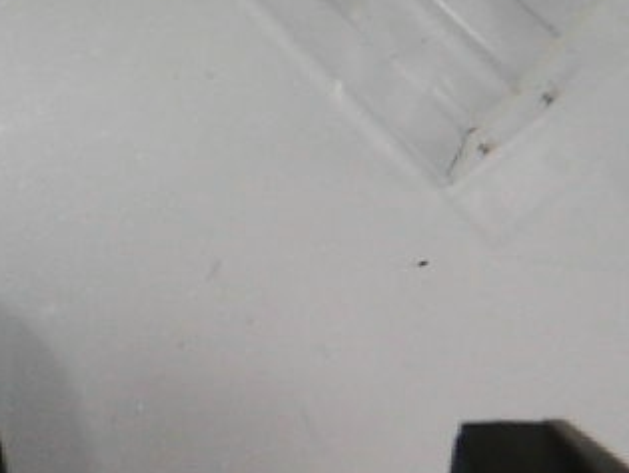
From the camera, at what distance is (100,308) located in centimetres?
32.2

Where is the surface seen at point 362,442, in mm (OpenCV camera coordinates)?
(15, 65, 315)

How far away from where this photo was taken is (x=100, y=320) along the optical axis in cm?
32.1

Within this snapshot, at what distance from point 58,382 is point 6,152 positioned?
0.284ft

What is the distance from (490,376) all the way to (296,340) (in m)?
0.06

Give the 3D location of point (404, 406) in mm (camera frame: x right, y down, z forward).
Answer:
(28, 54, 321)

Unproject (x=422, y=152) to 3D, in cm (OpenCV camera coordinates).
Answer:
(3.8, -3.0, 35.9)

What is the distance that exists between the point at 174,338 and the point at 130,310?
1.8cm

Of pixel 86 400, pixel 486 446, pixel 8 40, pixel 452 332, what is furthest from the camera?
pixel 8 40

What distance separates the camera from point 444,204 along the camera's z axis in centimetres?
35.2

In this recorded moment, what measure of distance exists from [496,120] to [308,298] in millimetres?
98

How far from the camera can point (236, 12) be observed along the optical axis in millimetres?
375

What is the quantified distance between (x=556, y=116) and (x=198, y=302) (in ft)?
0.49

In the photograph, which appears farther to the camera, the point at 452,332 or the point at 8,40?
the point at 8,40

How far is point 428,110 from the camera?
366 millimetres

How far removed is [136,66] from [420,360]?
0.15m

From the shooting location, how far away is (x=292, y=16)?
14.81 inches

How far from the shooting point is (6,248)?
0.33 metres

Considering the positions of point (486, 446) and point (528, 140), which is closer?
point (486, 446)

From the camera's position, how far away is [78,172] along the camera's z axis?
0.34m

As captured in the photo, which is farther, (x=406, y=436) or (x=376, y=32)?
(x=376, y=32)

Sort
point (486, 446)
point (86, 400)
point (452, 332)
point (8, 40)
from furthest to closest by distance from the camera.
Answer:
1. point (8, 40)
2. point (452, 332)
3. point (86, 400)
4. point (486, 446)

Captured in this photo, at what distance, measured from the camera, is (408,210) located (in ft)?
1.15
